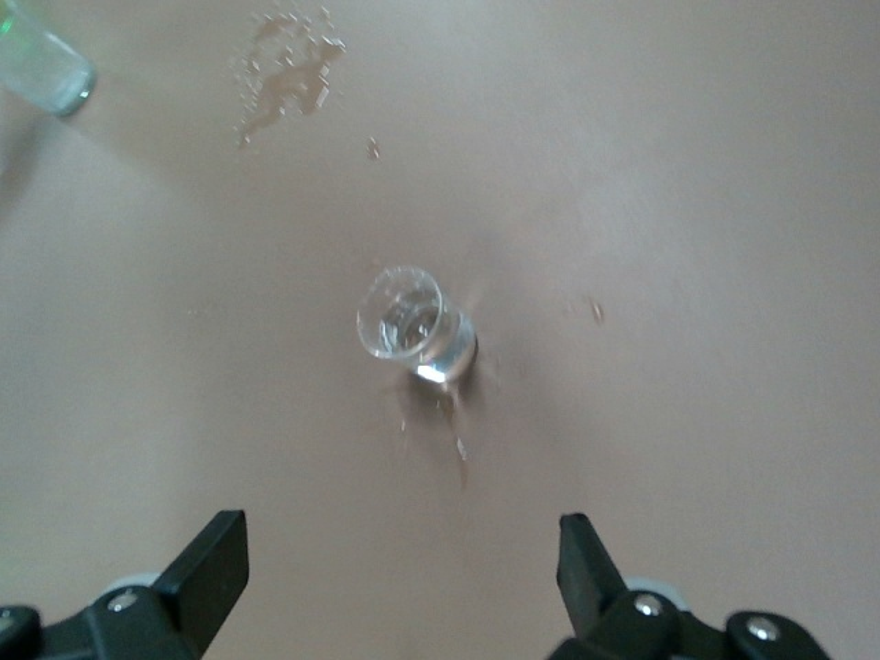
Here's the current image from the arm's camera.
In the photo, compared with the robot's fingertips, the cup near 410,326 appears higher.
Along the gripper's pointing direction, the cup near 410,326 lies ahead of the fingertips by 159 millimeters.
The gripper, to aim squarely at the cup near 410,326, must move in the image up.
